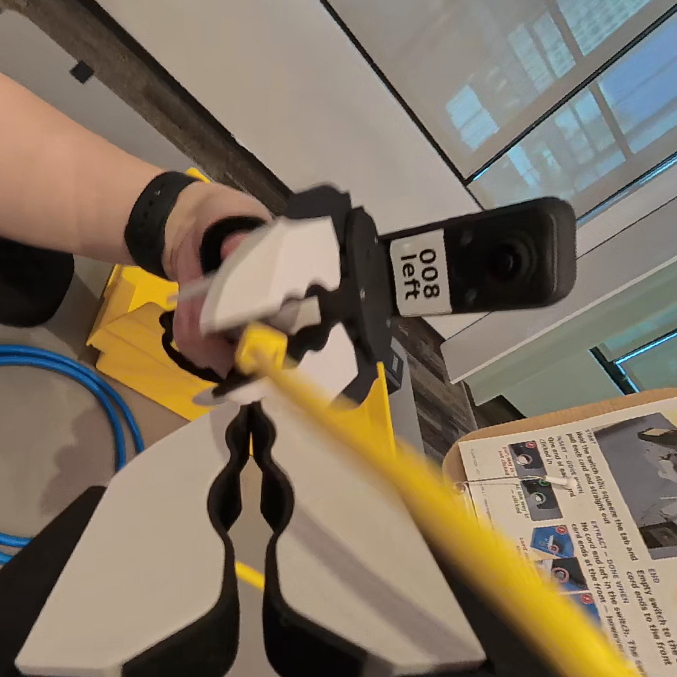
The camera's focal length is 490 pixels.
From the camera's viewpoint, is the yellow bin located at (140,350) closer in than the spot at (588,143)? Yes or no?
yes
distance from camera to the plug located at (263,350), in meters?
0.132
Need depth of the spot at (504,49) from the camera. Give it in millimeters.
2897
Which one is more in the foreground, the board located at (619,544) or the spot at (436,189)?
board located at (619,544)
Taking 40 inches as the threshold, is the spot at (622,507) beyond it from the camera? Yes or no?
no
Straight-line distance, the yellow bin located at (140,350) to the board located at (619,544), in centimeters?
40.4
